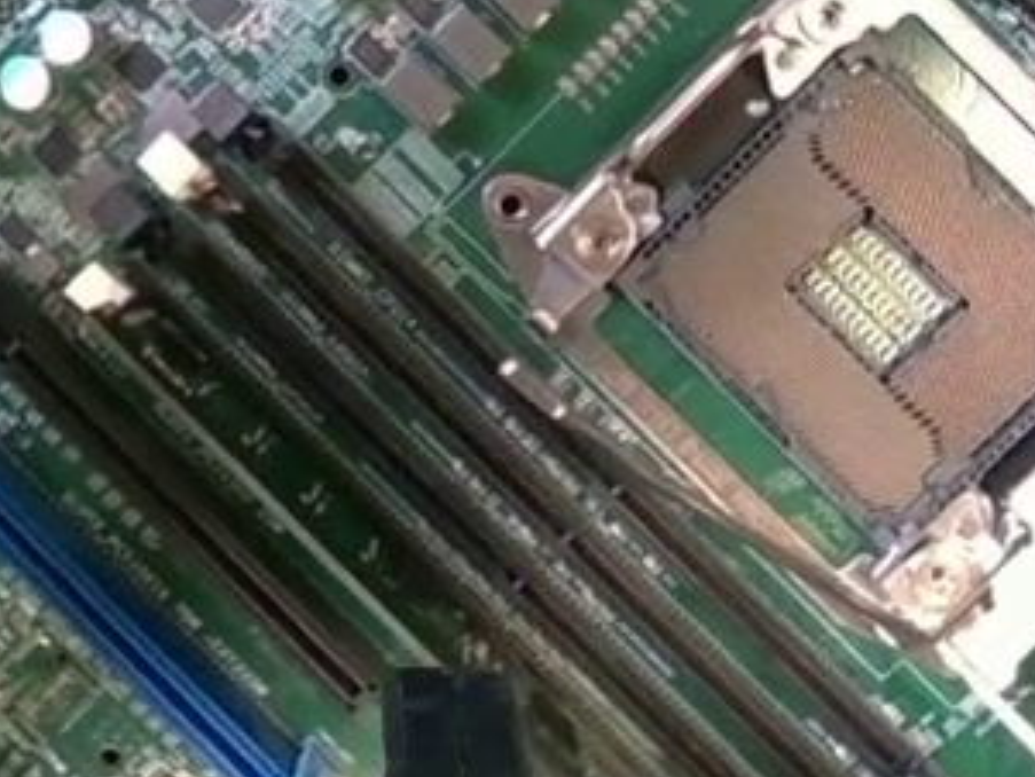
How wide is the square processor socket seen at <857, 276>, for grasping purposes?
5.9cm.
